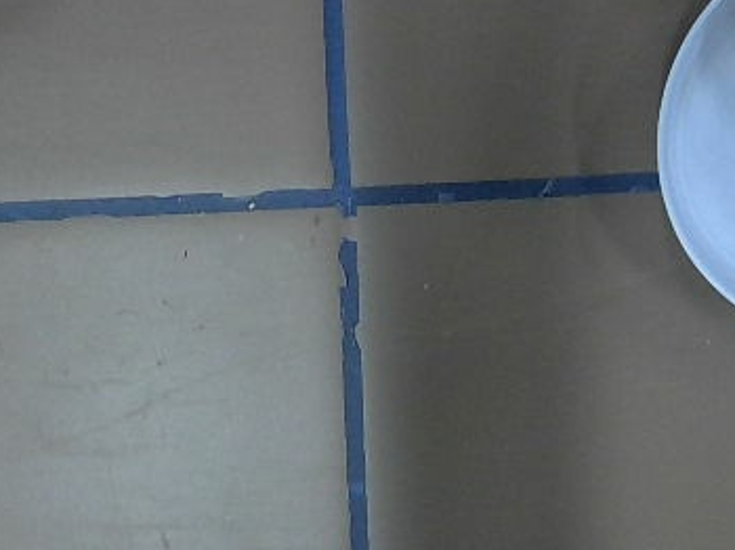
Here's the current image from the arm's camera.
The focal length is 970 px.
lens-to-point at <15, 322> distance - 0.510 metres
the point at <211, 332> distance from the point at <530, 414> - 0.176 metres
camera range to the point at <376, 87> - 0.499 metres
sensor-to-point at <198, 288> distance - 0.510 metres
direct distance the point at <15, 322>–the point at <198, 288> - 0.099 metres
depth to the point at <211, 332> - 0.514 metres
